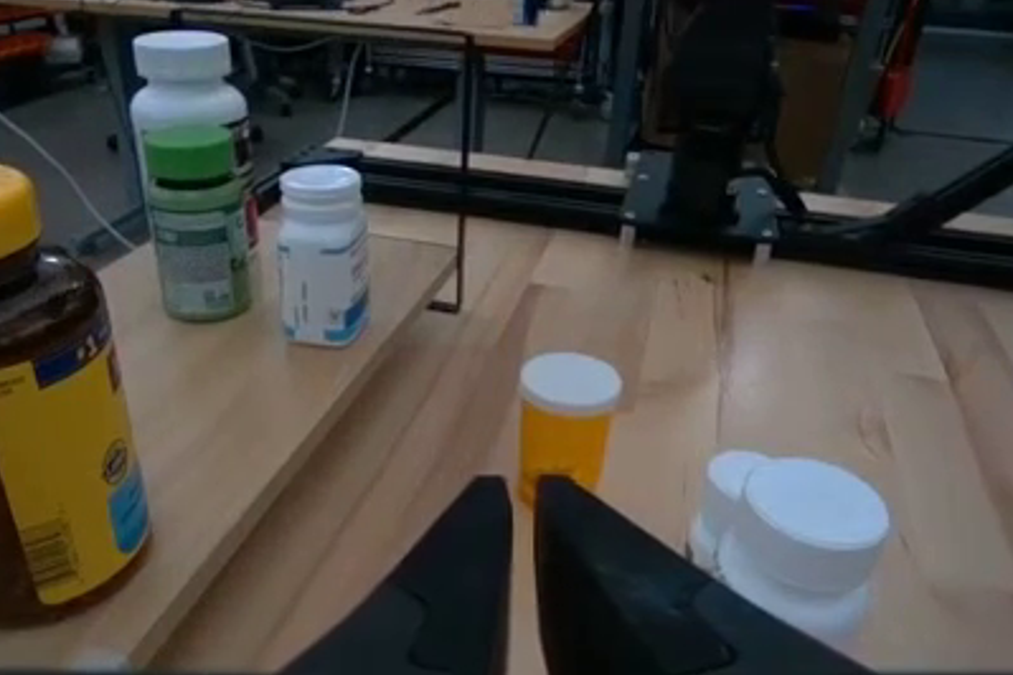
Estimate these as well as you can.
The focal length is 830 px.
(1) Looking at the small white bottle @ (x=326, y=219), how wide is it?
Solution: 44 mm
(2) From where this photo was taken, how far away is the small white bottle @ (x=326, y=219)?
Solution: 396 mm
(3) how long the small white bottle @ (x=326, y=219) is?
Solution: 89 mm
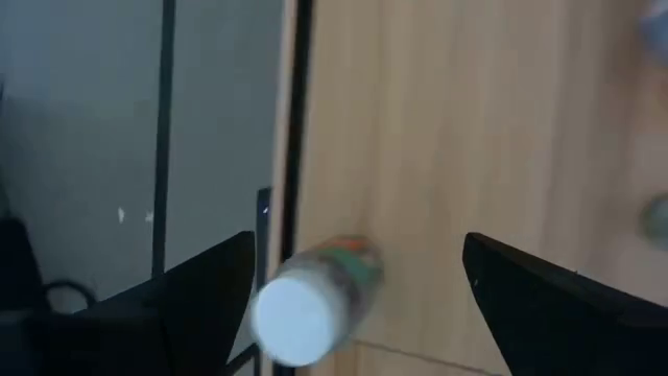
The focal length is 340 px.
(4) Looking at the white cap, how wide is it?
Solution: 51 mm
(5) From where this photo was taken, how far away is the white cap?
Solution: 174 mm
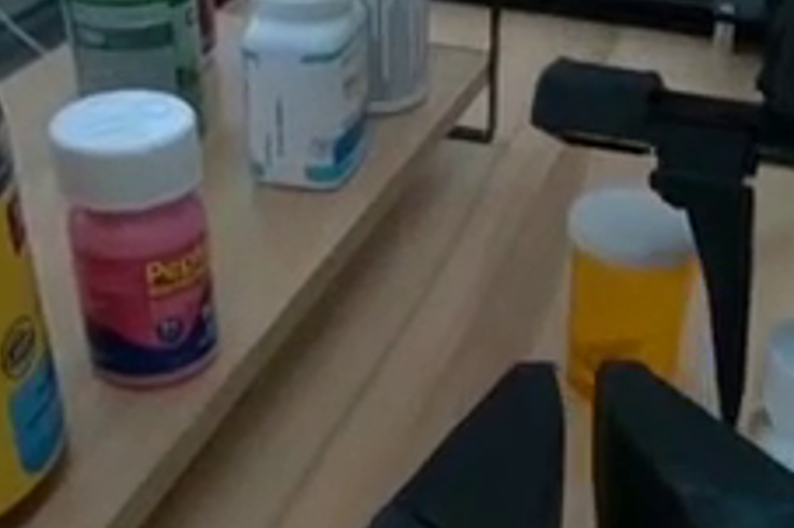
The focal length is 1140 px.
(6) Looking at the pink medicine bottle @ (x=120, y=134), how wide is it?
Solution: 35 mm
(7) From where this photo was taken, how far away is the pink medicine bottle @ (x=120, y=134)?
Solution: 292 mm
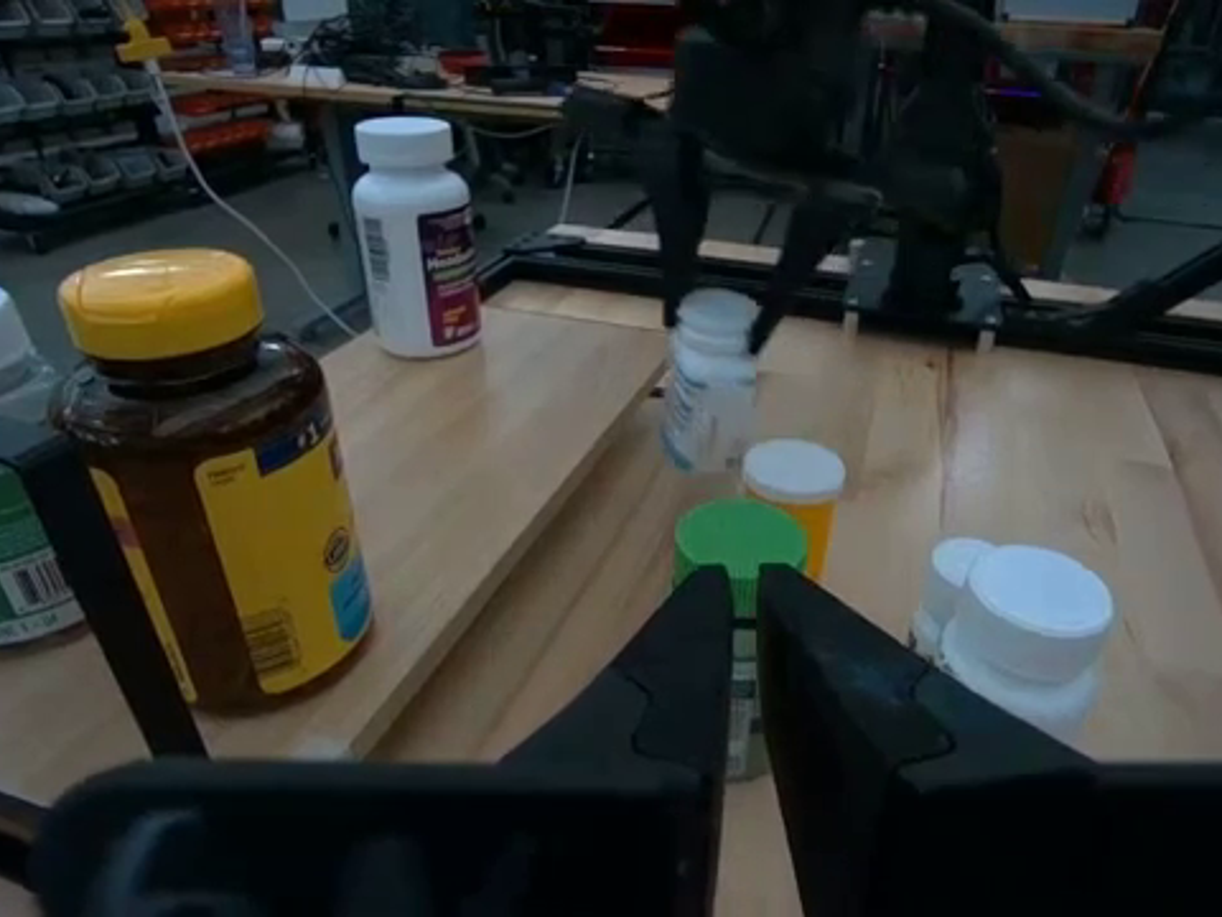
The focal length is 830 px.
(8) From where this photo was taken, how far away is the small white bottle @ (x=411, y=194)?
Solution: 448 mm
